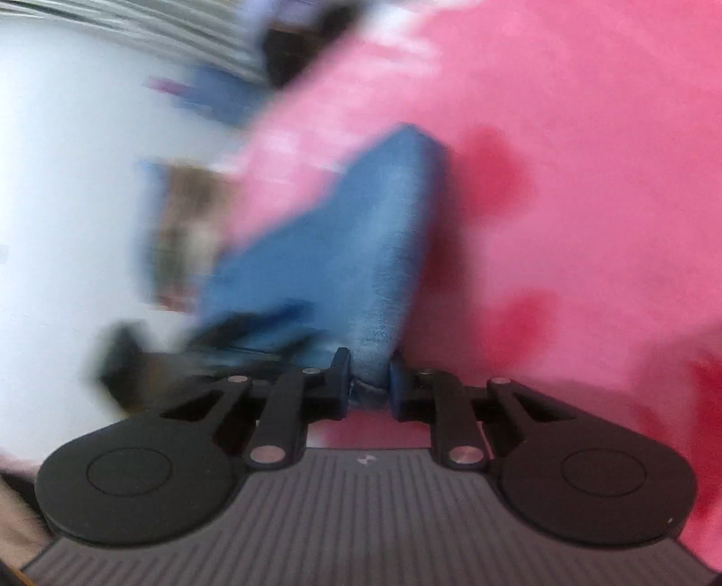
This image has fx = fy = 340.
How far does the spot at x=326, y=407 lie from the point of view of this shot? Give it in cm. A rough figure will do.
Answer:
9 cm or so.
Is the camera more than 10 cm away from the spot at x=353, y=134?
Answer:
Yes.
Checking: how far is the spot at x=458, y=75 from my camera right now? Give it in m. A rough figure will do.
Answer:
About 0.16 m.
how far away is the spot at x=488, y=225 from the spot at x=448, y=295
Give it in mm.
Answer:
About 37 mm apart.
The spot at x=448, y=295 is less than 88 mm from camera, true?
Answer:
No.
